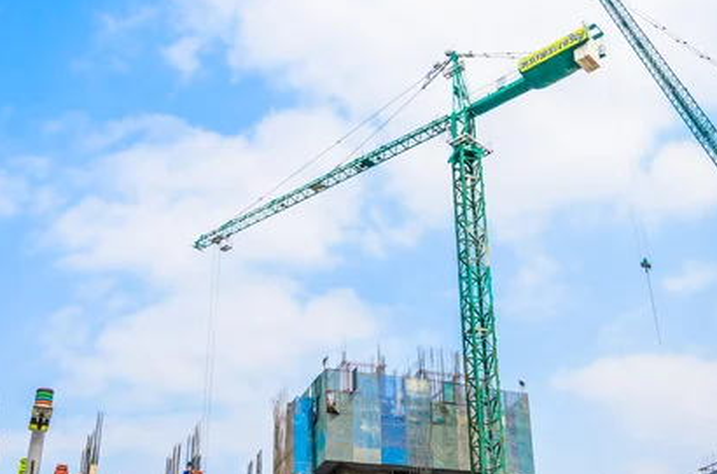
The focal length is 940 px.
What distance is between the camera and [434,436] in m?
67.6

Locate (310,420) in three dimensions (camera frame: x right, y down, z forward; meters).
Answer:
(-3.45, 13.24, 67.69)

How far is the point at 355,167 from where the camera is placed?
77.7m

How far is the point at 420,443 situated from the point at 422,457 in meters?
1.03

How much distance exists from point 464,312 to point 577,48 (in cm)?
1981

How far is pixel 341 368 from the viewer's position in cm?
6816

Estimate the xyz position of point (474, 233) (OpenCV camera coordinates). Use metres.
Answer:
(8.51, -0.25, 68.29)

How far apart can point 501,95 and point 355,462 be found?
1151 inches

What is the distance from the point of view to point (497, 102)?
71402 mm

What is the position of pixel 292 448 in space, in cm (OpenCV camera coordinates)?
(-465, 1508, 6697)

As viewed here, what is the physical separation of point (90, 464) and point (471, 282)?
28071mm

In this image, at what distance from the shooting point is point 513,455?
6845cm

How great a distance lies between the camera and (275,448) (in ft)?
239

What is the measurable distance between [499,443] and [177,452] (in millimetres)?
22230

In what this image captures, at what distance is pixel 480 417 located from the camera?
204 ft

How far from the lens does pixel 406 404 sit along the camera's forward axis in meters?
68.0

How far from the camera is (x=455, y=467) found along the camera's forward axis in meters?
66.9

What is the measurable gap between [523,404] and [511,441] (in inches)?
140
